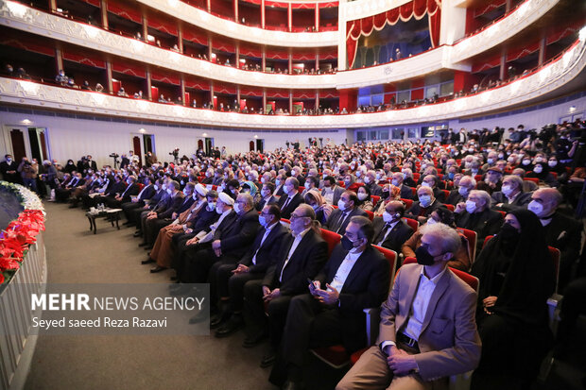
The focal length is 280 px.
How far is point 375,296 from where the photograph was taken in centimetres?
193

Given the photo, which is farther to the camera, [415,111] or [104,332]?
[415,111]

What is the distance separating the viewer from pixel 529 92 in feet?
34.0

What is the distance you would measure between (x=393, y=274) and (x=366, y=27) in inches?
862

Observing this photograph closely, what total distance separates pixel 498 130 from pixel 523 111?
107 inches

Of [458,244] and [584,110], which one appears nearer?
[458,244]

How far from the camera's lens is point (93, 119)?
13.7 m

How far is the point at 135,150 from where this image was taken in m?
15.5

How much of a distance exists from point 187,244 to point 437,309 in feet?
9.41

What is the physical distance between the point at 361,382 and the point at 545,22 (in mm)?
14994

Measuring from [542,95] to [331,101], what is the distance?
16278mm

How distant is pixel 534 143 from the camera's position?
767 cm

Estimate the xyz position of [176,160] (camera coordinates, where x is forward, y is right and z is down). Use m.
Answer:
(16.27, -6.81, -2.04)

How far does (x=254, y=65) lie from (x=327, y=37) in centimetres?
611

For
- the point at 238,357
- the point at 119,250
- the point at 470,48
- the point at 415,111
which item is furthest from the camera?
the point at 415,111

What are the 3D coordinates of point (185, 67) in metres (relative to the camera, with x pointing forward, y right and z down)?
(16.33, -6.28, -7.47)

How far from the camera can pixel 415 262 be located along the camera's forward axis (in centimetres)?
208

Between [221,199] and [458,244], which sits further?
[221,199]

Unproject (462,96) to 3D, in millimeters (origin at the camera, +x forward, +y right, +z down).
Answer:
(14609, 8893, -5152)

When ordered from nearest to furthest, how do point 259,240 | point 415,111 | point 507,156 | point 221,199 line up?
point 259,240
point 221,199
point 507,156
point 415,111

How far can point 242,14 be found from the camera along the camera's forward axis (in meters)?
22.0

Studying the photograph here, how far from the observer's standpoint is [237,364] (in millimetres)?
2307

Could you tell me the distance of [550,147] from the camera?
279 inches
